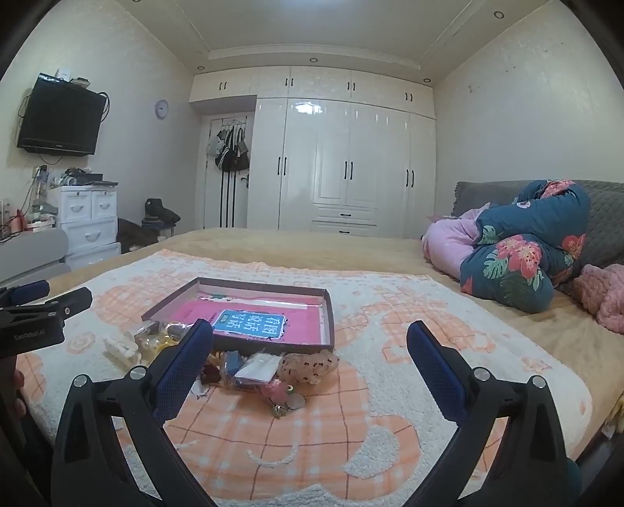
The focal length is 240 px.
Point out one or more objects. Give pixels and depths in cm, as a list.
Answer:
- spotted scrunchie (308, 365): 26.1 cm
- patterned blanket (371, 421): 20.4 cm
- shallow brown box (330, 312): 42.3 cm

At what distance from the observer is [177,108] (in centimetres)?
228.4

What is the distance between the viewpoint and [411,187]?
2.766 metres

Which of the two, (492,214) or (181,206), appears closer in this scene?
(492,214)

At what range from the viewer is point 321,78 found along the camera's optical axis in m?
2.475

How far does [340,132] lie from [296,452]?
3.041 meters

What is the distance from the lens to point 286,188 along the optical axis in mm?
2802

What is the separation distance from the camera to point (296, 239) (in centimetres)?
146.7

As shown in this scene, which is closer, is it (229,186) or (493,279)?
(493,279)

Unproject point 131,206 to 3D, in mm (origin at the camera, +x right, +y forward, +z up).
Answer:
(-1802, 1888, 506)

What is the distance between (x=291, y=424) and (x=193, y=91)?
3721 mm

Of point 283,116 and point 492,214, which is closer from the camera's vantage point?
point 492,214

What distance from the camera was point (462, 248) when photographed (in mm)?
788

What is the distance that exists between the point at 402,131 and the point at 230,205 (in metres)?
2.613

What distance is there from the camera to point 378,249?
1358 mm

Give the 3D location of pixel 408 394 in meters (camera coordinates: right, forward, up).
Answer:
(0.122, 0.242, -0.170)

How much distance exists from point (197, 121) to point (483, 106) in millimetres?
3704

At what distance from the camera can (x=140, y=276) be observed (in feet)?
1.829
